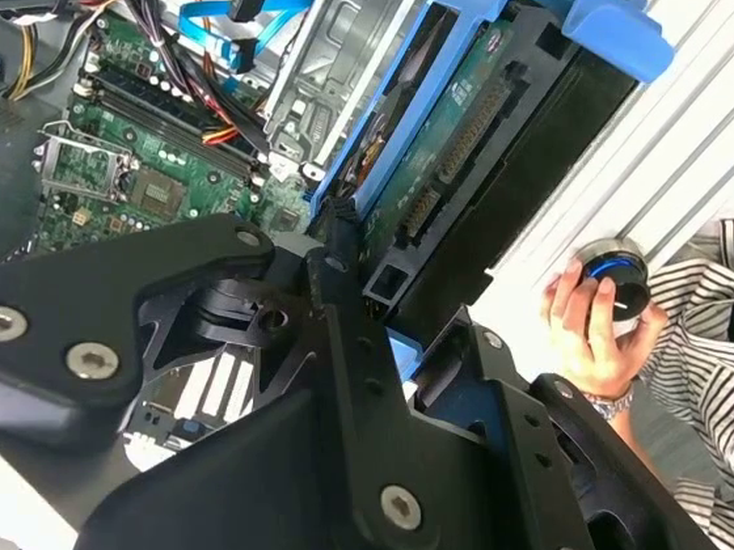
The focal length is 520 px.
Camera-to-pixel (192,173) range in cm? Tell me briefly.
44 centimetres.
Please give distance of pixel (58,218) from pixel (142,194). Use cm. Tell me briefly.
I'd say 9 centimetres.
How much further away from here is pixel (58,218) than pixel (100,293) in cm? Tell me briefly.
About 39 centimetres.
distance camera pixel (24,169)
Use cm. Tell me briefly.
40 centimetres.
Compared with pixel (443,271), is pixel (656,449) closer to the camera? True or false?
False.
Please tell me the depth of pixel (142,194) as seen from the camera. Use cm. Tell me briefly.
Around 45 centimetres.
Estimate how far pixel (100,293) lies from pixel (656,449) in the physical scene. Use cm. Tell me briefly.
Looks like 212 centimetres.
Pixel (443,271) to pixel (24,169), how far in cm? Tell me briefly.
Around 41 centimetres.
